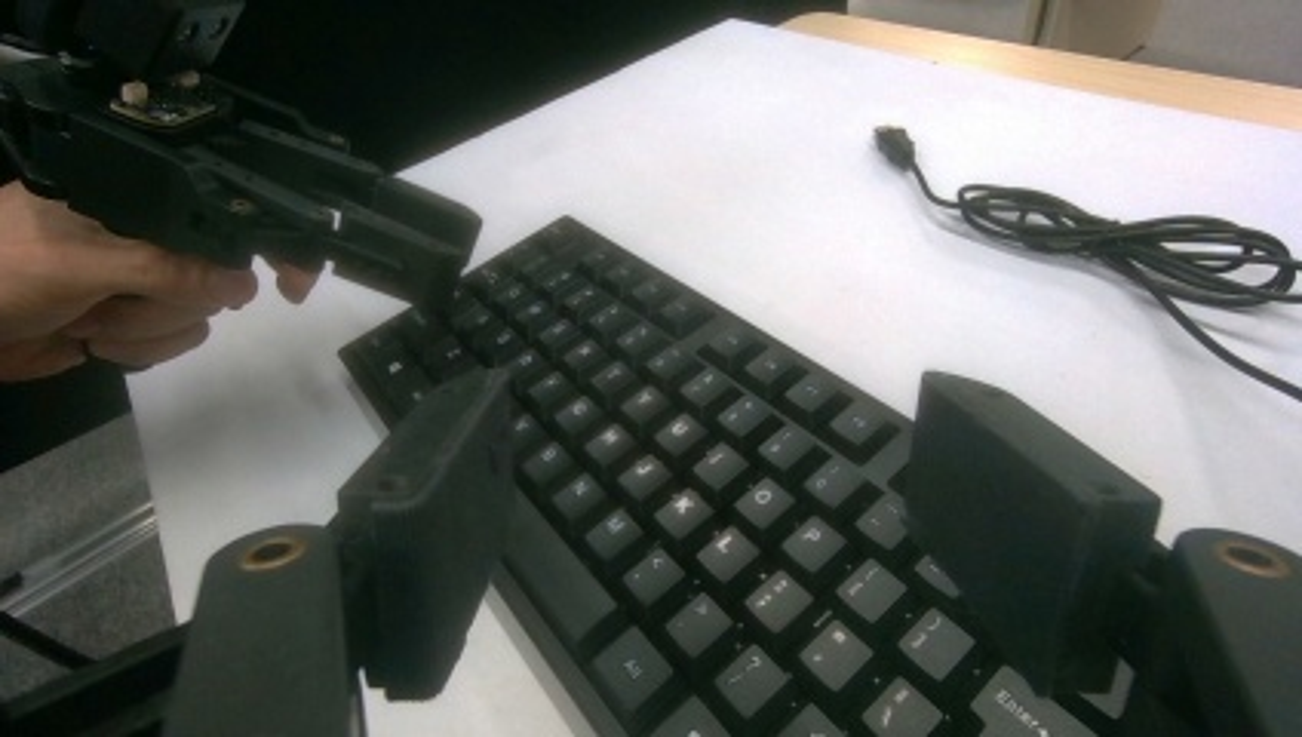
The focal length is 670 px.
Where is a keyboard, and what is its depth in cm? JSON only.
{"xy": [735, 606], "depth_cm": 17.7}
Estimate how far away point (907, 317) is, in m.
0.27
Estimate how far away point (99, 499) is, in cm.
115.5
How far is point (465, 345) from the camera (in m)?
0.28
